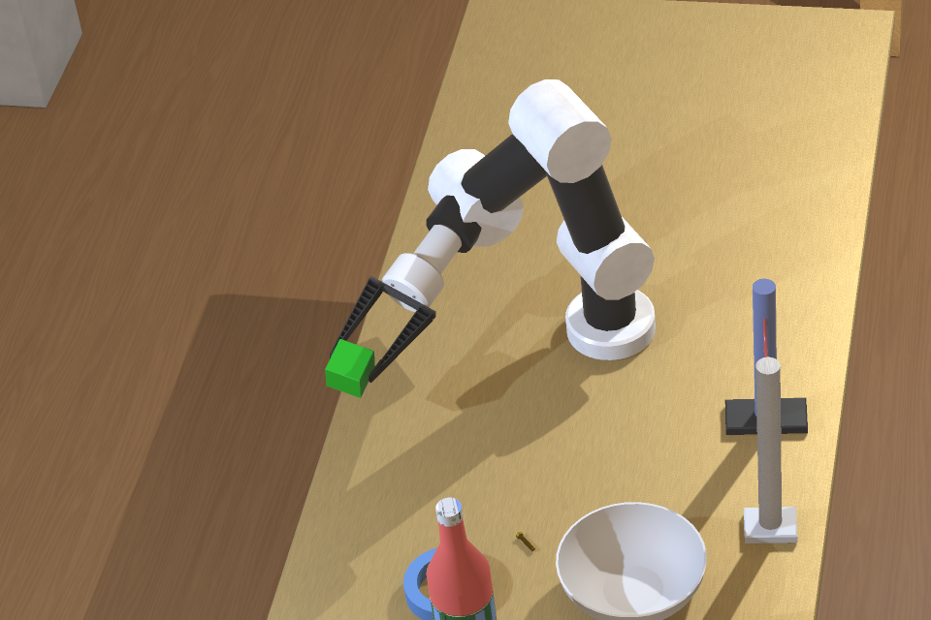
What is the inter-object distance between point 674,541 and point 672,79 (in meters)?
0.969

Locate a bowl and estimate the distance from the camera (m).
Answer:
[631,562], 3.221 m

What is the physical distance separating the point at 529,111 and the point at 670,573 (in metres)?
0.614

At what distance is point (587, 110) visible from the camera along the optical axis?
3.218 m

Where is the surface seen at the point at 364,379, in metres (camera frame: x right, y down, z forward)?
(-0.133, 0.091, 3.315)

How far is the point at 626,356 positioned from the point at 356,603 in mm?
544

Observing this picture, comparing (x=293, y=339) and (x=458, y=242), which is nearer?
(x=458, y=242)

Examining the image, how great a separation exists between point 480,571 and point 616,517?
0.306 meters

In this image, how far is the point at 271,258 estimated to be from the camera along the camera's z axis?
15.222ft

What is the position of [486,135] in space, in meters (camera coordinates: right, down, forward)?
(0.032, -0.268, 3.869)

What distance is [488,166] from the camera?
335.1cm

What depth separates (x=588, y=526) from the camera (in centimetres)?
321.5

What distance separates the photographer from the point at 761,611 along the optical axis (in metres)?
3.150

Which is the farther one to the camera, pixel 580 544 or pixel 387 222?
pixel 387 222

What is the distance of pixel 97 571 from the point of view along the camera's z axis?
4128 mm

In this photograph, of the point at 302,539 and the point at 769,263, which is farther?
the point at 769,263

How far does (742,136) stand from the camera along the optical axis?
12.503ft

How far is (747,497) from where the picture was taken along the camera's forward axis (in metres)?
3.289

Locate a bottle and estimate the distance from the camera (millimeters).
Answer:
(458, 571), 2961 millimeters
